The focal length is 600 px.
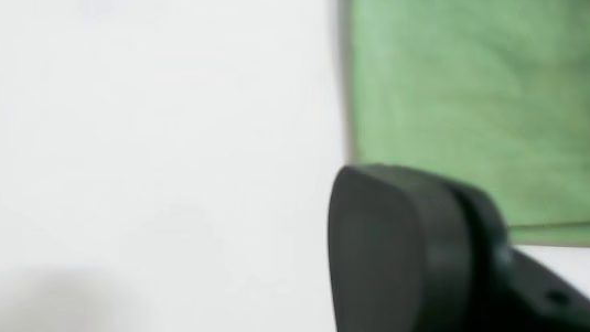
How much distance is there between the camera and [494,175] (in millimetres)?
201

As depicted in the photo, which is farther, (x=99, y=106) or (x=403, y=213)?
(x=99, y=106)

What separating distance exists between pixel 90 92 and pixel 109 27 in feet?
0.081

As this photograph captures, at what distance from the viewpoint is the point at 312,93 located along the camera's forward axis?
0.201 m

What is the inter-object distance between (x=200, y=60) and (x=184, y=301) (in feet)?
0.263

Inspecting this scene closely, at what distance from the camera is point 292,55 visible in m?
0.205

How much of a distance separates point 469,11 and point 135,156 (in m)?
0.117

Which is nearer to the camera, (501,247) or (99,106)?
(501,247)

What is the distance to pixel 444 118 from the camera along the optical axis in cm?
20.4

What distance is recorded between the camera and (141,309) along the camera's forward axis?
171mm

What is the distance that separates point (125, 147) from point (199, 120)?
0.025 meters

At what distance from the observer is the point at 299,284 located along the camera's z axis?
17.9cm

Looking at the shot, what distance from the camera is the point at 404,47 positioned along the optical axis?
21.0cm

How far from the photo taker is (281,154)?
0.193 meters

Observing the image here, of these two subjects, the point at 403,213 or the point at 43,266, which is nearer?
the point at 403,213

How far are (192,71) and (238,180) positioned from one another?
0.041 m

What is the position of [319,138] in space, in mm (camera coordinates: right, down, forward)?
(6, -8, 196)

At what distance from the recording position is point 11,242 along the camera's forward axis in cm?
17.5

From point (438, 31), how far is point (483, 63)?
0.057ft

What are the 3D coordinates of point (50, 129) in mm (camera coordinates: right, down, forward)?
(-80, -13, 189)

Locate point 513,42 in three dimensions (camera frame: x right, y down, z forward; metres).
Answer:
(0.066, -0.038, 0.214)
